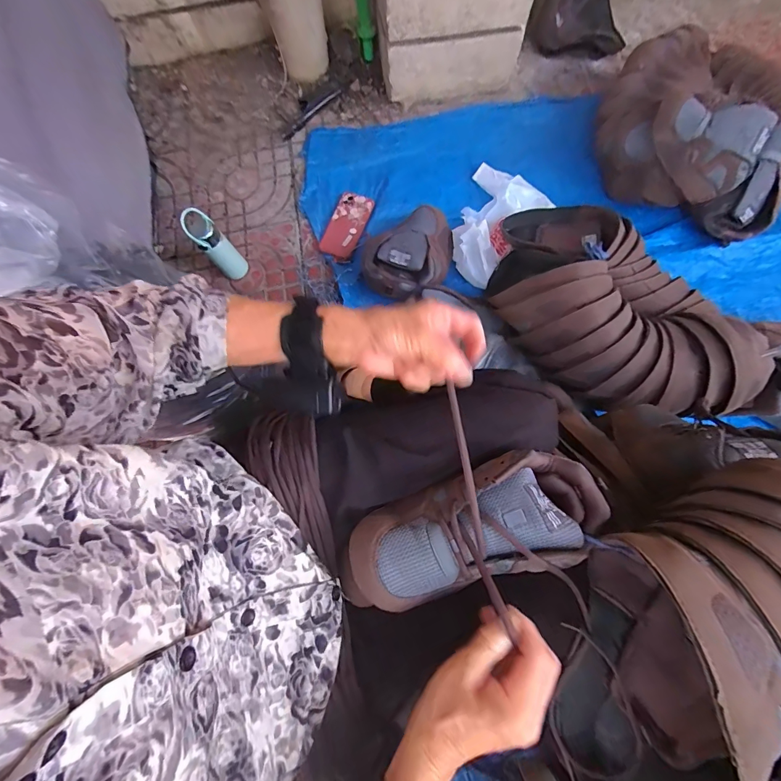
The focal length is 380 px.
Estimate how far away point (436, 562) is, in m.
0.31
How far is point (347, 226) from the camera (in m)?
0.87
